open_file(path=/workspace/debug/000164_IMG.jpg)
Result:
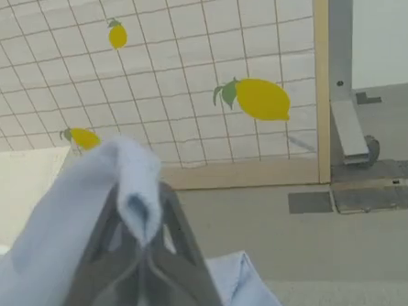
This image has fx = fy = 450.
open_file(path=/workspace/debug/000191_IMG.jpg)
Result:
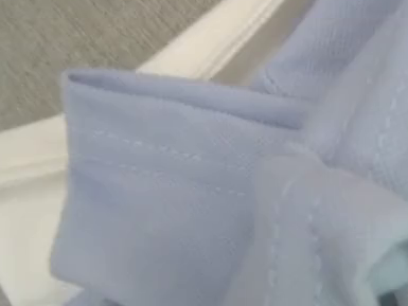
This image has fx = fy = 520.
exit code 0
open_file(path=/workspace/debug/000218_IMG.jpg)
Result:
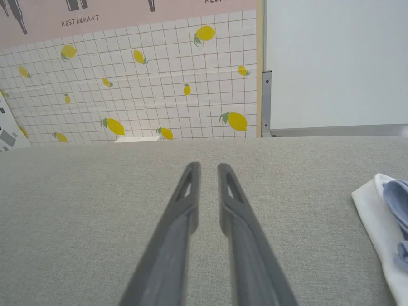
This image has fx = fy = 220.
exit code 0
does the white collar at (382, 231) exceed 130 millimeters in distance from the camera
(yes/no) yes
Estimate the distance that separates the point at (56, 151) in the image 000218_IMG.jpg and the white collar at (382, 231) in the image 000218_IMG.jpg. Just about 607 millimeters.
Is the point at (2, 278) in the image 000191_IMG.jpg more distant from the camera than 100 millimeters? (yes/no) yes
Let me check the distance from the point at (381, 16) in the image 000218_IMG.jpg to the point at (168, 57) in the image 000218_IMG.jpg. Just about 874 millimeters.
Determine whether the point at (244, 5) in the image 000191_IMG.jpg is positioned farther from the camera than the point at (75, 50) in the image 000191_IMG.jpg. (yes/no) no
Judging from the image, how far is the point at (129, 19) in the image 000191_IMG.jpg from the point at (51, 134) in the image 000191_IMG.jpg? 40 millimeters
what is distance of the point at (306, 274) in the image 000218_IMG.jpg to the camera The point at (306, 274) in the image 000218_IMG.jpg sits about 209 millimeters away.
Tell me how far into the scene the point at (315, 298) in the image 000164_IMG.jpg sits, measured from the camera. It's 326 millimeters away.
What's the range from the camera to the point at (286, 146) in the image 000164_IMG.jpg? 836 millimeters.
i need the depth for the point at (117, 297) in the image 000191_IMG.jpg Estimated at 126 millimeters.
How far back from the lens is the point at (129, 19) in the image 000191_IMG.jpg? 156 millimeters, roughly.
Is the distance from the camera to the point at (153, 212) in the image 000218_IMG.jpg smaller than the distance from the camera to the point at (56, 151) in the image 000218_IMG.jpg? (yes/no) yes
